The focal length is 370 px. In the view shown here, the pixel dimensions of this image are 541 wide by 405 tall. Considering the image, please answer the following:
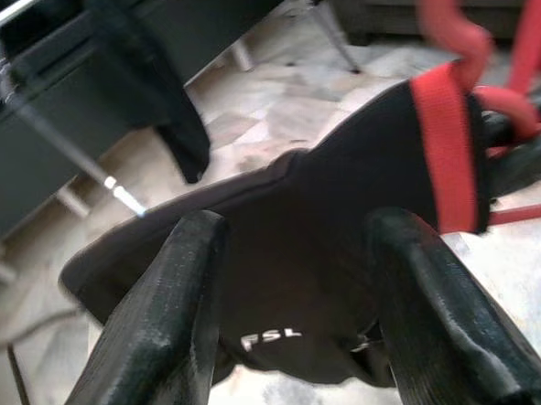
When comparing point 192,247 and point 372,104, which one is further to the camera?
point 372,104

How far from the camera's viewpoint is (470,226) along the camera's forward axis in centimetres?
18.7

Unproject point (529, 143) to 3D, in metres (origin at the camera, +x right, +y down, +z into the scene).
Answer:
(0.129, -0.030, 0.185)

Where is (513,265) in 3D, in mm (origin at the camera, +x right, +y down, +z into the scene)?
(569, 148, 871)

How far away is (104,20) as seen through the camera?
0.947 m

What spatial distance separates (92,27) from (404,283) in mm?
1057

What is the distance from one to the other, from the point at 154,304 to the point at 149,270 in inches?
0.43

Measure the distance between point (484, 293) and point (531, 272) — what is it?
0.977 m

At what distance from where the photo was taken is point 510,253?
0.889m

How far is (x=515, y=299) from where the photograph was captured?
0.830m

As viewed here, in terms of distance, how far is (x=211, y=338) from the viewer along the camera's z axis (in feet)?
0.235

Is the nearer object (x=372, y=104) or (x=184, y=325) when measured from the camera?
(x=184, y=325)

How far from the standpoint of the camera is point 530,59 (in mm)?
947

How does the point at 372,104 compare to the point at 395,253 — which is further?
the point at 372,104

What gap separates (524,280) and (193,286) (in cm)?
99.4

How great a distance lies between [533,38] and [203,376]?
1.159 m

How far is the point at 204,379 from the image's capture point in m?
0.069

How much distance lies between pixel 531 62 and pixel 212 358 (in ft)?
3.839

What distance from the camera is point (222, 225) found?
9.3 cm

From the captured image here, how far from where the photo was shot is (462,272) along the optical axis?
0.218 feet

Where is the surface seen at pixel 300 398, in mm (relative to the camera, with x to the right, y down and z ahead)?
(70, 456, 866)
